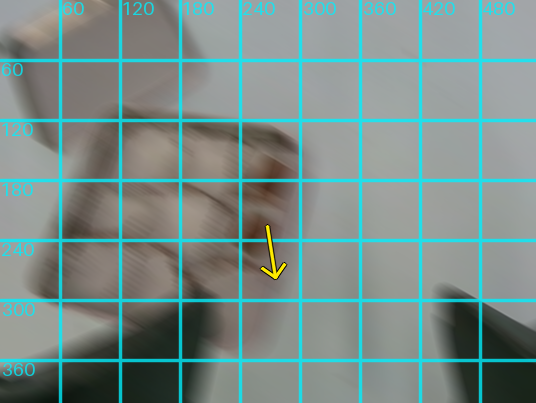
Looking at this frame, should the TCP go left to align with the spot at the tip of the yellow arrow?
yes
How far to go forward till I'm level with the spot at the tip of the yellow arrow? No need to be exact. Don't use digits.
one hundred twenty-seven millimetres
